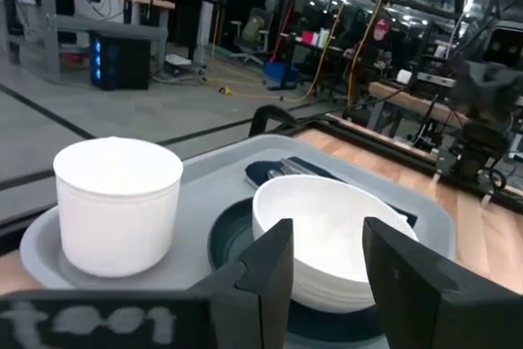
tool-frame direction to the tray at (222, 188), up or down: down
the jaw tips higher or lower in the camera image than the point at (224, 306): higher
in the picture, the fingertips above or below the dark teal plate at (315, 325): above
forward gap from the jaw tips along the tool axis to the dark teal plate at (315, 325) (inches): 3.6
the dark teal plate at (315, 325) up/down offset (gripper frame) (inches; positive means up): -5.3
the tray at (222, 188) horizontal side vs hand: left
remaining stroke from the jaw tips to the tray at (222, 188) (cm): 29.1
